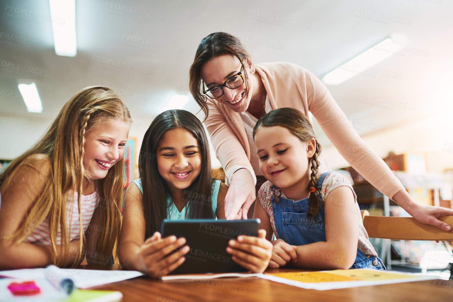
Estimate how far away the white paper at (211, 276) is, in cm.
75.0
